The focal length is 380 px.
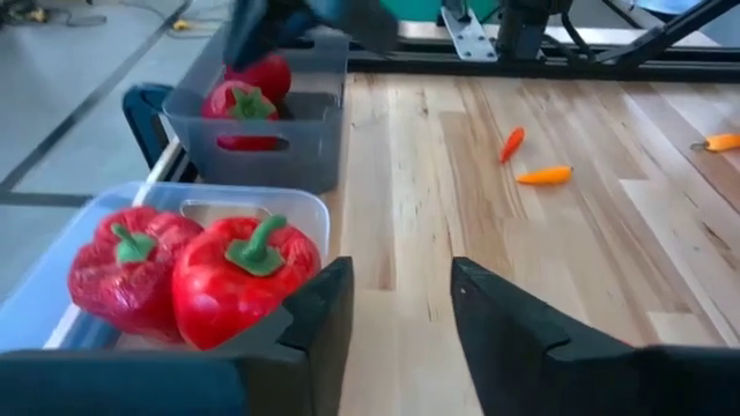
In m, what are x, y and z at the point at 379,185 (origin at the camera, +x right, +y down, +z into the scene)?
(0.007, -0.024, 0.348)

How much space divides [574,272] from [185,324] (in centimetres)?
26.8

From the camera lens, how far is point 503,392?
7.3 cm

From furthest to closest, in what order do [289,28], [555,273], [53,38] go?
[53,38] > [555,273] > [289,28]

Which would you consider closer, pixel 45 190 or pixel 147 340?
pixel 147 340

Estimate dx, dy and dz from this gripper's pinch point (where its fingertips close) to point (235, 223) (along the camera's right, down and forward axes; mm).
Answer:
(-84, -12, 93)

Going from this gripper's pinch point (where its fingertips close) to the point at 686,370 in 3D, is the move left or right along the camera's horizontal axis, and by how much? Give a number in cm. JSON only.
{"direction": "right", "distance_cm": 2.0}

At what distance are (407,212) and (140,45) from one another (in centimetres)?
300.1

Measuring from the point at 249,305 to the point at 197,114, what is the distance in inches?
8.49

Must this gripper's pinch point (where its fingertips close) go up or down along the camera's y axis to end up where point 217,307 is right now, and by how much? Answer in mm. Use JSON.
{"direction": "down", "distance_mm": 25}

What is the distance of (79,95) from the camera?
6.952ft

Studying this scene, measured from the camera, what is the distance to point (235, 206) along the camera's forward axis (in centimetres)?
22.7

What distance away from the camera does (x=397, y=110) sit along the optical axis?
1.435 ft

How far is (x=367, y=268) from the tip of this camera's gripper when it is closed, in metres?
0.18

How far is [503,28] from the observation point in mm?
482

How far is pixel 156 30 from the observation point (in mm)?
2735

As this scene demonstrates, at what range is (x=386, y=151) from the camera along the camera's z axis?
15.09 inches

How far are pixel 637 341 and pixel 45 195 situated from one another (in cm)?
204.9

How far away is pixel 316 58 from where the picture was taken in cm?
42.2

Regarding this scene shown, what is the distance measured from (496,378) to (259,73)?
352mm

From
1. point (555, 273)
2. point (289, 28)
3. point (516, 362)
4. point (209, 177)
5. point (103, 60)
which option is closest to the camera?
point (516, 362)

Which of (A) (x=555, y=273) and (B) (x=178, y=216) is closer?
(B) (x=178, y=216)

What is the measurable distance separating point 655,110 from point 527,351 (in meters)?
0.52

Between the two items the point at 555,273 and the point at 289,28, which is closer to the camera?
the point at 289,28

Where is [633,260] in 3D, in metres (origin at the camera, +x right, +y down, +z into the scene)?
(0.208, 0.039, 0.295)

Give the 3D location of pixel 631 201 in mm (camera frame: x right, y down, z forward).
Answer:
(240, -9, 343)

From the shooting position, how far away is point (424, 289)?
273 millimetres
